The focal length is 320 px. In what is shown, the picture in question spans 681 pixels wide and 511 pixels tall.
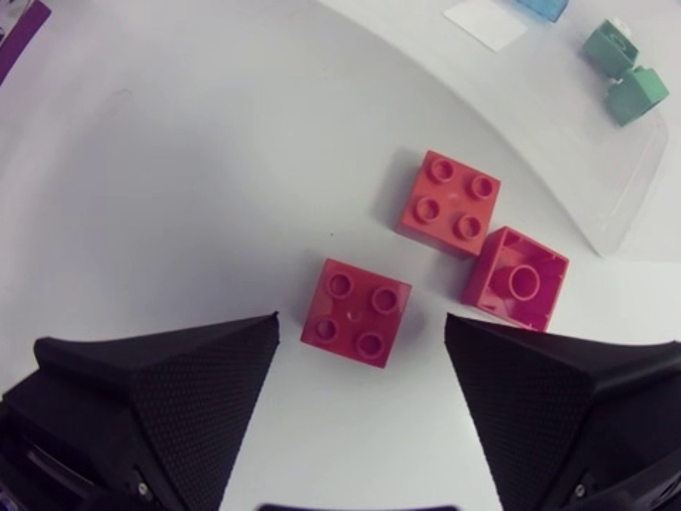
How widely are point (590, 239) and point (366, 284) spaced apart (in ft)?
0.37

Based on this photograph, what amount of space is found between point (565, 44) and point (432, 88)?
0.11 meters

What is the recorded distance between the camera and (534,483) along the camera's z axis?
0.05 metres

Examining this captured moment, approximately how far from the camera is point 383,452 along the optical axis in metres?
0.12

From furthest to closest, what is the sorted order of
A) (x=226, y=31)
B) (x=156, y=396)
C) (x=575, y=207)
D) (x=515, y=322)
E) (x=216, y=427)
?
(x=226, y=31) > (x=575, y=207) > (x=515, y=322) > (x=216, y=427) > (x=156, y=396)

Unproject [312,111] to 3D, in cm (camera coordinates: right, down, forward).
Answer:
(-1.4, -6.7, 14.0)

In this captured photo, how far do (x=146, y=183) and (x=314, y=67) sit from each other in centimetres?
10.5

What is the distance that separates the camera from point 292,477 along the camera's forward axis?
123 mm

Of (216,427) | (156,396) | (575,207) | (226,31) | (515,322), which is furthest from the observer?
(226,31)

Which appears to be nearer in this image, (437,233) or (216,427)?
(216,427)

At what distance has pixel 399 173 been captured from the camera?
0.13 m

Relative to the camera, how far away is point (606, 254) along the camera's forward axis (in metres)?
0.12

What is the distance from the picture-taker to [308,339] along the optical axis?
0.362 ft

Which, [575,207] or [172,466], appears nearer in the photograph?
[172,466]

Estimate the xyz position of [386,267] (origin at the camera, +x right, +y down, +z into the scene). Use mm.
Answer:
(19, 5, 130)

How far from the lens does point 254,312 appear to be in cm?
13.2

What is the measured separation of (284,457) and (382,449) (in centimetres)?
4.4

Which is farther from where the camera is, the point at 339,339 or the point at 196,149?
the point at 196,149

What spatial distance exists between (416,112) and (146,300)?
6.18 inches

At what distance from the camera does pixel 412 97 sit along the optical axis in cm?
13.6

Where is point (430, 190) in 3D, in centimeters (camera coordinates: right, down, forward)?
(3.3, -2.3, 11.3)

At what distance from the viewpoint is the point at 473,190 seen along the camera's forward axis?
0.11m

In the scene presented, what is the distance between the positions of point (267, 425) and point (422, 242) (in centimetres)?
10.4
